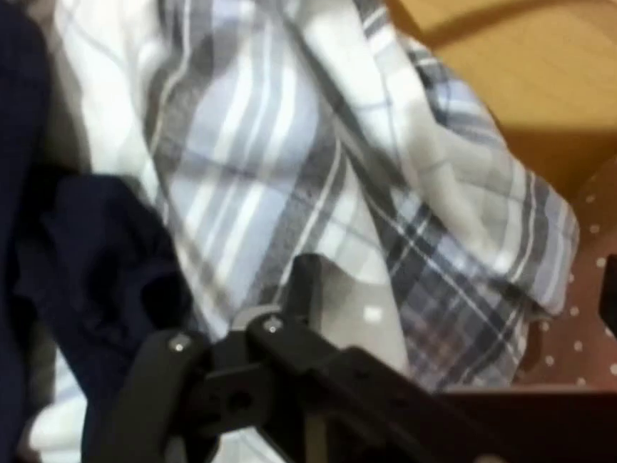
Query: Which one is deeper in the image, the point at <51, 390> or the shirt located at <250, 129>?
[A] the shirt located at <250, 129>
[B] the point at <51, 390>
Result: [B]
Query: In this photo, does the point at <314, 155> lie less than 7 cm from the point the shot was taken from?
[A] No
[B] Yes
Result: [A]
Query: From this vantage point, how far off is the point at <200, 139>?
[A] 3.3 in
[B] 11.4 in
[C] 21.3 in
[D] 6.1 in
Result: [D]
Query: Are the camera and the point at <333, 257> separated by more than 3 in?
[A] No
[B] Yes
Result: [B]
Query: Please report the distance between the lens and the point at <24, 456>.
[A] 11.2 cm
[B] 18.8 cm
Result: [B]
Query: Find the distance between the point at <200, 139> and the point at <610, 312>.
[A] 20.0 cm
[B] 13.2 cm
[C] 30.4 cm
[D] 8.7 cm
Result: [B]
